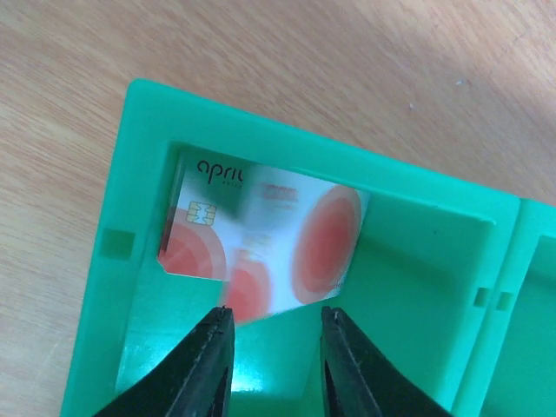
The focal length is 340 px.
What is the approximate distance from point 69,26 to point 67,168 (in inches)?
2.10

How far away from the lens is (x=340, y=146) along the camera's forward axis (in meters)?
0.085

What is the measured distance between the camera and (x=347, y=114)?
0.557 feet

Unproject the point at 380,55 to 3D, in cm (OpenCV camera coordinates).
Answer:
(5.3, -7.6, 16.9)

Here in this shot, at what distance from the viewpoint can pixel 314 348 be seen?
7.37 inches

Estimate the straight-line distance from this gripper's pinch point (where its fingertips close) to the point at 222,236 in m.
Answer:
0.058

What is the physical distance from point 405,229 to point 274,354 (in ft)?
0.314

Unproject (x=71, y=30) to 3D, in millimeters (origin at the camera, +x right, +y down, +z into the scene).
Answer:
(-77, -66, 127)

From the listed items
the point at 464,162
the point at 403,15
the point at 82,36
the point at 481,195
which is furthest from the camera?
the point at 464,162

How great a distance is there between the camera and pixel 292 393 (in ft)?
0.618

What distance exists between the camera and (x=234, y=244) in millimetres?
147

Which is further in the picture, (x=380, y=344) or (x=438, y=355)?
(x=380, y=344)

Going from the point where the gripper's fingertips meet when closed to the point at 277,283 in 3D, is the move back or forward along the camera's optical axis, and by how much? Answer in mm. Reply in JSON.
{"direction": "forward", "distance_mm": 61}

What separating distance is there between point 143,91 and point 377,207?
0.121m

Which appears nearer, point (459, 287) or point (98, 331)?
point (98, 331)

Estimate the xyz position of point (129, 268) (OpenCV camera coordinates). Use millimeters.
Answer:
(-32, 14, 75)

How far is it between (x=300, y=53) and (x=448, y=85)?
8.9cm

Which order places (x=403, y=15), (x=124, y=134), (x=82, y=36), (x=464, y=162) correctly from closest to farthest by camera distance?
(x=124, y=134) < (x=82, y=36) < (x=403, y=15) < (x=464, y=162)

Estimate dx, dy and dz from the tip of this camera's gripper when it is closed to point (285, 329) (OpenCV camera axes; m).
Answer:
(0.005, 0.031, 0.083)

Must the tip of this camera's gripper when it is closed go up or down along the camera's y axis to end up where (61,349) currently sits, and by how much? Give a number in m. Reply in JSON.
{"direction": "down", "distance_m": 0.029}

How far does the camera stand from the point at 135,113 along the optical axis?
69 mm

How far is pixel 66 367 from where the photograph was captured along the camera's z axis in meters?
0.149

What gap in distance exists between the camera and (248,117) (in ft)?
0.250

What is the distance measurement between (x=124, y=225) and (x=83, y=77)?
9.0 centimetres

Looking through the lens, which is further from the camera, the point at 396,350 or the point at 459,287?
the point at 396,350

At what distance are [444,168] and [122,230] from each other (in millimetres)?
181

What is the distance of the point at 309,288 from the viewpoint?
6.42 inches
